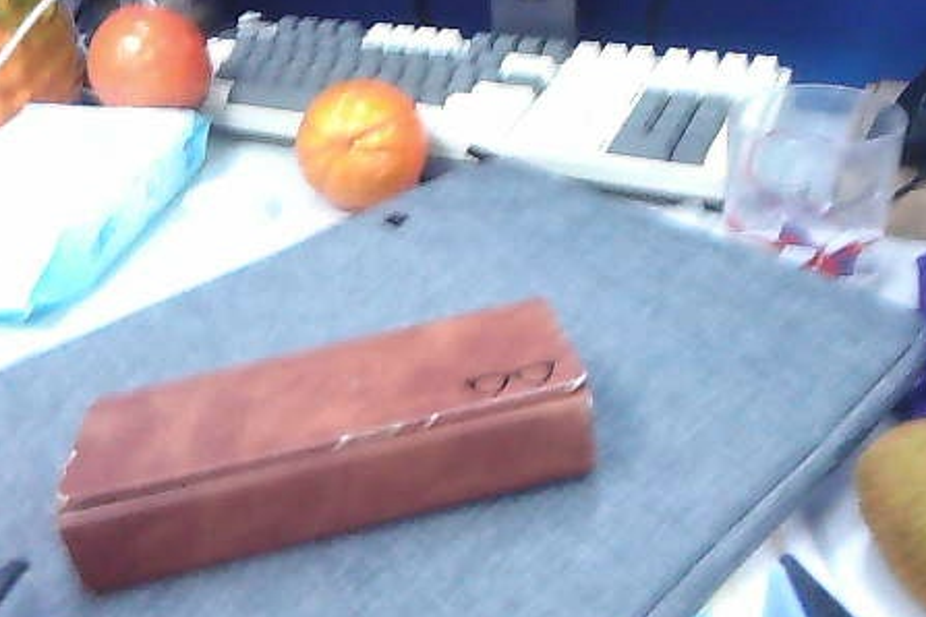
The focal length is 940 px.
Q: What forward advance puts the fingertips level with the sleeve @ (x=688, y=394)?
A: About 7.7 inches.
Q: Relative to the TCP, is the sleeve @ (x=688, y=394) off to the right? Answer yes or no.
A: Yes.
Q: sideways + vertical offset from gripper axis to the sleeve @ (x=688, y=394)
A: 3.0 inches to the right; 6.1 inches down.
